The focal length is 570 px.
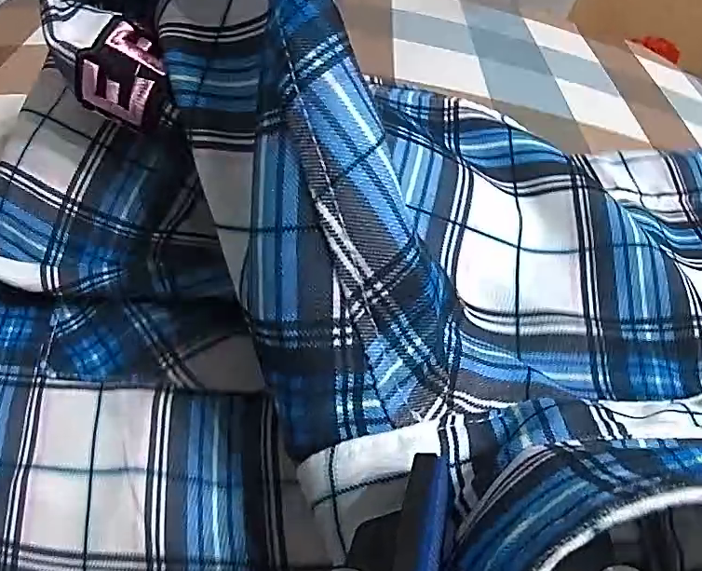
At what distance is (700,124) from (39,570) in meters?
0.62

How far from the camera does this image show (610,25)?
1909 millimetres

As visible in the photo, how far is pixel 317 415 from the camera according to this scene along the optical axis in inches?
5.93

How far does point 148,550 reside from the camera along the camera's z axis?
6.07 inches

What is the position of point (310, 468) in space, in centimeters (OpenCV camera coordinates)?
(-1.2, 4.8, 14.8)

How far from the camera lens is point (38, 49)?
1.113 feet

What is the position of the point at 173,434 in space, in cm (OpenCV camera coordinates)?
(-6.1, 4.8, 18.2)

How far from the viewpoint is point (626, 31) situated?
1.92m

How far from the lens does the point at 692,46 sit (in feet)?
6.32

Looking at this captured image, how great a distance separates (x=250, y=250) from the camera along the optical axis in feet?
0.50

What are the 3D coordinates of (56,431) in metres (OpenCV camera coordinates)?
(-0.103, 0.046, 0.173)

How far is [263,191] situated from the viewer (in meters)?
0.15

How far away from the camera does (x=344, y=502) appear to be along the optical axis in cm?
14.1

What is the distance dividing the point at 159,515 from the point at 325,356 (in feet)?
0.25
